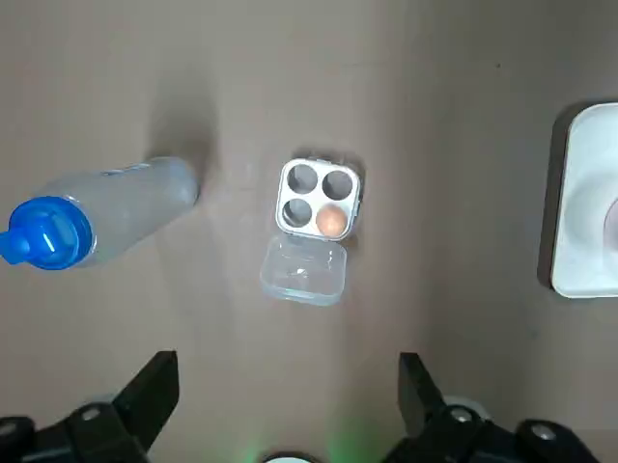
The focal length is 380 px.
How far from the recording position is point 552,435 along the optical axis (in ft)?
0.285

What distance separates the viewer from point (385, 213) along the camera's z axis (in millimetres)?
532

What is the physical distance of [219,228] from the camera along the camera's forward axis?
554mm

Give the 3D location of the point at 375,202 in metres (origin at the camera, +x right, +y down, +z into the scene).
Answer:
(0.091, -0.049, 0.528)

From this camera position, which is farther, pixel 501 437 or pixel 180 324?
pixel 180 324

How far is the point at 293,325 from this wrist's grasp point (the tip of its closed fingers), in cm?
44.5

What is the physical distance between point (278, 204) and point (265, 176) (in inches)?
1.99

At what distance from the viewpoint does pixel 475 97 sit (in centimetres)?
48.1

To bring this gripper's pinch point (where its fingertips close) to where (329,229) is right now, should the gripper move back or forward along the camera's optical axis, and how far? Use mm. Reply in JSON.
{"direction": "forward", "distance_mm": 328}

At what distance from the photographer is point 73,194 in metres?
0.320

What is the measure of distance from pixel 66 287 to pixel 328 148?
1.554 ft

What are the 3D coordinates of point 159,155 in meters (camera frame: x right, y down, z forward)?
(-0.214, -0.115, 0.529)

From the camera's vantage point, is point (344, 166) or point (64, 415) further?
point (64, 415)

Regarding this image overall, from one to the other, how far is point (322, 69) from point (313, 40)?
3.7cm

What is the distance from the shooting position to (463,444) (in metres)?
0.085

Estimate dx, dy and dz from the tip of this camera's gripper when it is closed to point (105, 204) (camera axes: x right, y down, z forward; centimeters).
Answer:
(-17.9, -8.1, 18.4)

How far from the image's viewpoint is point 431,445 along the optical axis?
8.0 cm

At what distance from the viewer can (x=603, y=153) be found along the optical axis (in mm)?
488

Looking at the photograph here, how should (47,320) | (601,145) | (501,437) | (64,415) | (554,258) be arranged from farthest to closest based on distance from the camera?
(64,415)
(47,320)
(554,258)
(601,145)
(501,437)

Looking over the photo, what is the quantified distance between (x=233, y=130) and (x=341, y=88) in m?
0.156

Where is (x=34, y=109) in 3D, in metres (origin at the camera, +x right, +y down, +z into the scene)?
(-0.388, -0.179, 0.521)

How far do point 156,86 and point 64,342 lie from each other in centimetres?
45.4

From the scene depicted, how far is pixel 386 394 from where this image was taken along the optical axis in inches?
24.26

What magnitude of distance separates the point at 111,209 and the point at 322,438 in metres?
0.525

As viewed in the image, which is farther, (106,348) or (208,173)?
(106,348)

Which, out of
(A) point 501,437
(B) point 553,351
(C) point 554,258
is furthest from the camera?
(B) point 553,351

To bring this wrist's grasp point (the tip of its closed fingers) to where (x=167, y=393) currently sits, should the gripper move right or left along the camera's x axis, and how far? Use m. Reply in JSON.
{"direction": "left", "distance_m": 0.042}
